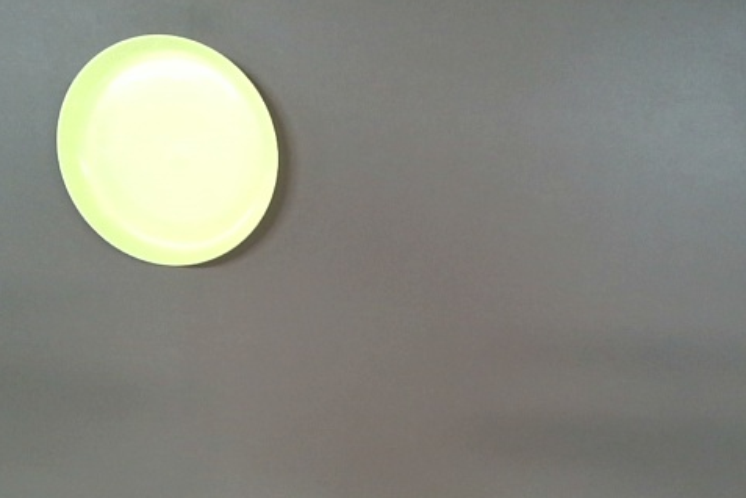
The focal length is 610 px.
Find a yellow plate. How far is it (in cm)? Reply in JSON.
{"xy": [168, 151], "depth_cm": 51.3}
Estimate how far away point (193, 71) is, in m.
0.492
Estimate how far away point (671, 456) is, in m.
0.584
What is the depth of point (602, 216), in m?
0.525
